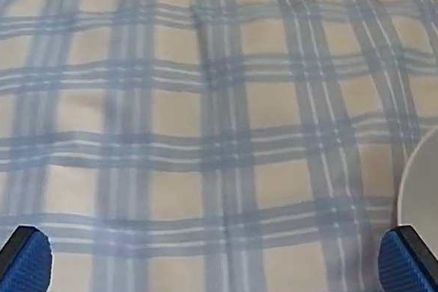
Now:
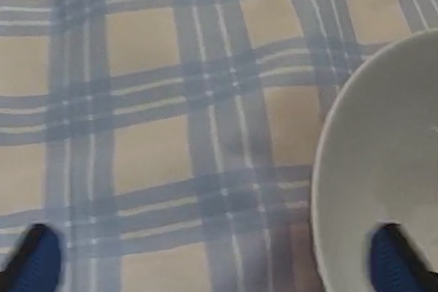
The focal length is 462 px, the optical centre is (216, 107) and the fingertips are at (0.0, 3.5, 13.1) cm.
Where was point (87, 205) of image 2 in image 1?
[237, 216]
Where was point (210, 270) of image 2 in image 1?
[324, 258]
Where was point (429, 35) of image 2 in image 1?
out of view
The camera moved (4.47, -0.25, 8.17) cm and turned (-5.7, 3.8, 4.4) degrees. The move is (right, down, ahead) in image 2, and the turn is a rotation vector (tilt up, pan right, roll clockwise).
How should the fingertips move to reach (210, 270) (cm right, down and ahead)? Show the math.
Same point in image 1: (324, 258)
Lens distortion: too large to triangulate
Depth by eye ≈ 14.0 cm
Right of the camera ≈ -0.2 cm
Down from the camera ≈ 5.2 cm
Offset = (right, down, depth) - fingertips = (-0.2, 5.2, 14.0) - (0.0, 3.5, 13.1) = (-0.2, 1.7, 0.9) cm
Would closing now pinch that exact spot? no
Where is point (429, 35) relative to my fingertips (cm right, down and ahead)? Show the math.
Same point in image 1: out of view, so can't triangulate
Depth by eye ≈ 12.8 cm
Right of the camera ≈ 6.5 cm
Down from the camera ≈ -2.2 cm
Offset = (right, down, depth) - fingertips = (6.5, -2.2, 12.8) - (0.0, 3.5, 13.1) = (6.5, -5.7, -0.3) cm
Would closing now pinch that exact spot? no
